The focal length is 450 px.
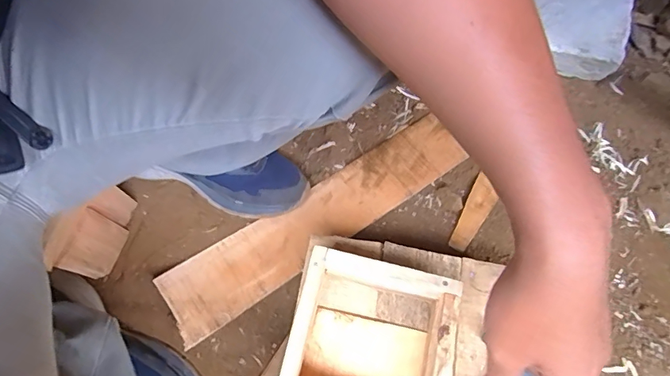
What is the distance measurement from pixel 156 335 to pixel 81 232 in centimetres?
16.2

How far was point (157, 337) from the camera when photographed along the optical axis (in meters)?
0.568

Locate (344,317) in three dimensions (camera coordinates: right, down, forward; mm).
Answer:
(11, 143, 497)

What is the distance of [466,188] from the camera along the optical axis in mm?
699

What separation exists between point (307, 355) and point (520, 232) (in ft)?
1.038

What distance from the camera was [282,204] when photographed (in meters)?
0.620

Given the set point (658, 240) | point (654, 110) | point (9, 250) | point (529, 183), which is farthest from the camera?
point (654, 110)

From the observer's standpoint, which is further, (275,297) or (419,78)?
(275,297)

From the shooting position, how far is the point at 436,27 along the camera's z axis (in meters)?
0.204

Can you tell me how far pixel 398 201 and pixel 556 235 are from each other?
1.422 ft

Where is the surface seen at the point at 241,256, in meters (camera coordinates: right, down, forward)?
(-0.123, 0.091, 0.596)

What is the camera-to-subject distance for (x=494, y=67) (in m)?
0.203

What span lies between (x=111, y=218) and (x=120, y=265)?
0.069 meters

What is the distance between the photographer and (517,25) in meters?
0.203

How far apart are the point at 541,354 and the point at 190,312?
1.394ft

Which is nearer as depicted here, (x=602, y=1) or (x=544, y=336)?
(x=544, y=336)

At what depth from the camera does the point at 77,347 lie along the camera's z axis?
17.39 inches

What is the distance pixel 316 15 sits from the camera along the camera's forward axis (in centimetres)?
25.3

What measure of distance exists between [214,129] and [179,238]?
32.3 cm

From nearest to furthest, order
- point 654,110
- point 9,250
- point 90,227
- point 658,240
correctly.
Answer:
point 9,250, point 90,227, point 658,240, point 654,110

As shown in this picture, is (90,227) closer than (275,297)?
Yes

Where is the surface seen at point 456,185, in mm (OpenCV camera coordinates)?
(188, -4, 698)

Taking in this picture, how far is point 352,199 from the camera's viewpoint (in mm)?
653
